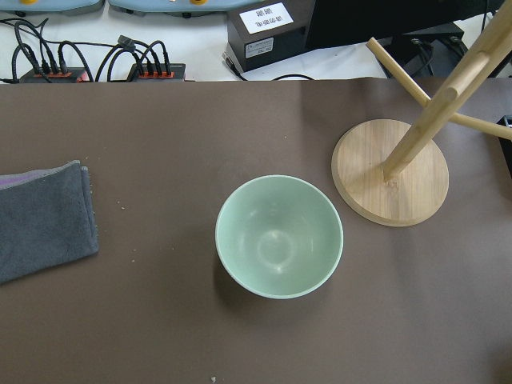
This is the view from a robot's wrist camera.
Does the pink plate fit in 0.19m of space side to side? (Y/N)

I can't see the pink plate here.

Is there a green bowl in view? (Y/N)

Y

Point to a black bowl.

The camera can't see the black bowl from here.

